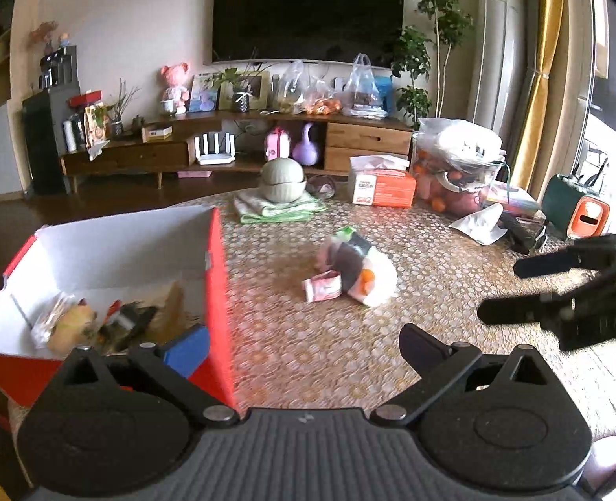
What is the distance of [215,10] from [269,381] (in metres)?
1.994

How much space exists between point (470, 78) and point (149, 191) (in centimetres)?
220.2

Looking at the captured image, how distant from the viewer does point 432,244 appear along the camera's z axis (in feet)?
1.574

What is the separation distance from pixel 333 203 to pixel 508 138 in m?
1.487

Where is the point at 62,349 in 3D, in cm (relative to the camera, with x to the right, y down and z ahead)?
(-25.1, 10.0, 21.0)

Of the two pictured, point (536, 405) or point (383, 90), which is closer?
point (536, 405)

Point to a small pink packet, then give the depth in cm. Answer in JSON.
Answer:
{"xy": [324, 287], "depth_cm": 35.0}

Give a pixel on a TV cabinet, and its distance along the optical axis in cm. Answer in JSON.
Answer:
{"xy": [249, 163], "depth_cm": 172.8}

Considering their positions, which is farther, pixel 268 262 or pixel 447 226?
pixel 447 226

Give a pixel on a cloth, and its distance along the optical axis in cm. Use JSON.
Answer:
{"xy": [277, 211], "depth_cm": 52.0}

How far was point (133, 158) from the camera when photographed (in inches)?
63.23

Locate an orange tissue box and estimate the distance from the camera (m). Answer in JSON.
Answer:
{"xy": [382, 186], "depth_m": 0.557}

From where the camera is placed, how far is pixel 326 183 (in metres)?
0.593

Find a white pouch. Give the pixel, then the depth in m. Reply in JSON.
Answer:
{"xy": [481, 226], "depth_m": 0.519}

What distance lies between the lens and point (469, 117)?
1.477m

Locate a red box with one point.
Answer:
[217, 308]

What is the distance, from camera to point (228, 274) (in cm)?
38.7

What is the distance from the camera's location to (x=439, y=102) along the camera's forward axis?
1489mm

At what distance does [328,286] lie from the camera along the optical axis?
1.150 feet

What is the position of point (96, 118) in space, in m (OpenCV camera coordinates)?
(-1.512, -0.959, 1.556)

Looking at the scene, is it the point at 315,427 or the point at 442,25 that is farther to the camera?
the point at 442,25

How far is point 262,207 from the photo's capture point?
513 mm

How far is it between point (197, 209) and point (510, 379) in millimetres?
323
